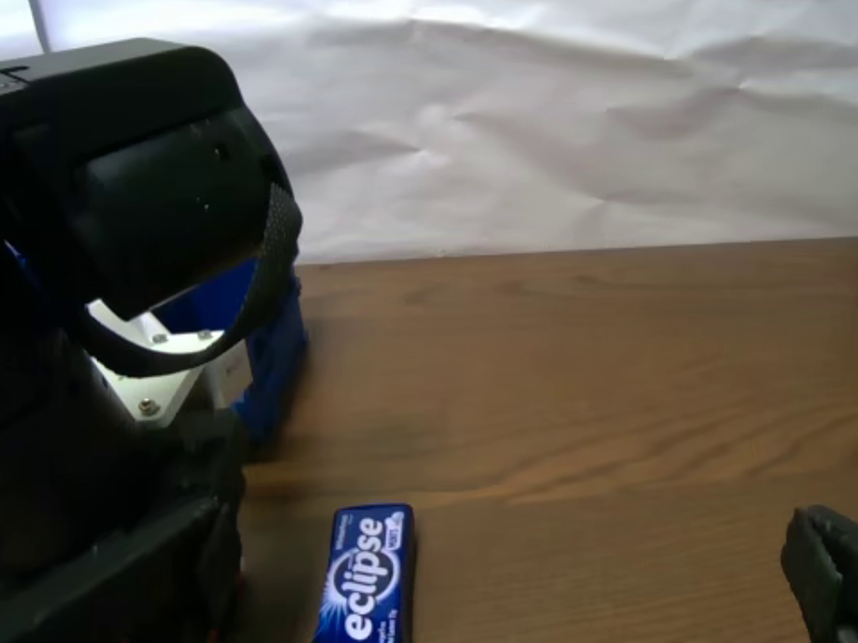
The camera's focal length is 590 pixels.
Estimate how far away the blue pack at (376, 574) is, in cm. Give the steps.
Physical size ≈ 3.7 cm
Endpoints: (326, 572), (411, 576)
Size in the image = √((411 - 326)² + (576 - 572)²) = 85 px
Depth = focal length · physical size / size in the image = 590 · 3.7 / 85 = 25.7 cm
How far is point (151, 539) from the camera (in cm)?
7.6
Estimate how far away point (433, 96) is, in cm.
53.8
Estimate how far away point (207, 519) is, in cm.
8.8
